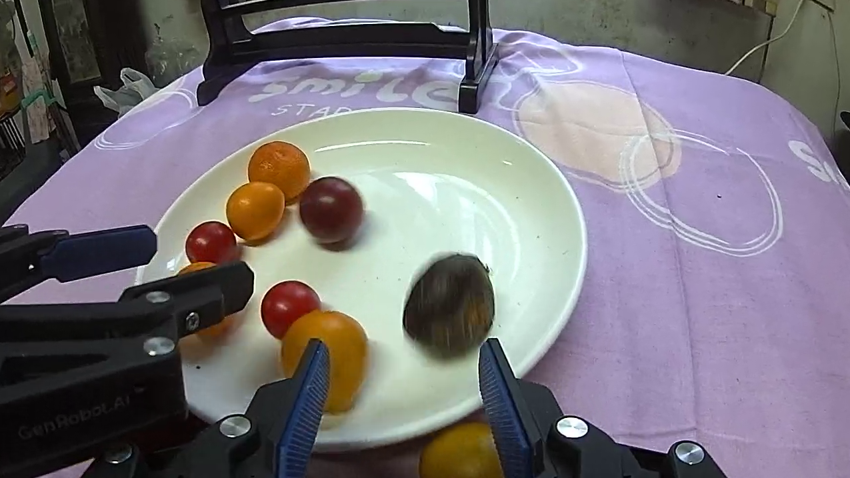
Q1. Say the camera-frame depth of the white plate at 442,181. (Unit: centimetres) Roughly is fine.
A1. Its depth is about 27 cm.

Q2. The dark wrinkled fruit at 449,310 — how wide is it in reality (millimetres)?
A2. Maybe 38 mm.

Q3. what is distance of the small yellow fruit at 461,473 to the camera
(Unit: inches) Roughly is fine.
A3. It's about 5 in away.

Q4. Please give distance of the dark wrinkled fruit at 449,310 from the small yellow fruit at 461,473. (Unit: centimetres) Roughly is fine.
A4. About 7 cm.

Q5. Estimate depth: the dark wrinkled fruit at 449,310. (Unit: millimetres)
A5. The depth is 168 mm.

